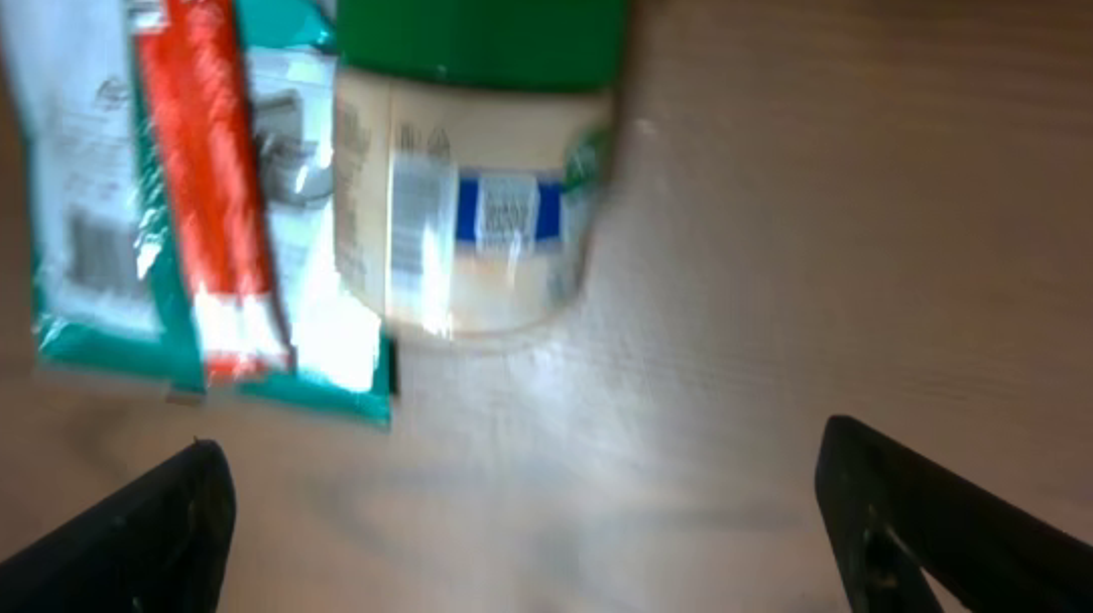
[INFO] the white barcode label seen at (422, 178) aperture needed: 1.4 centimetres
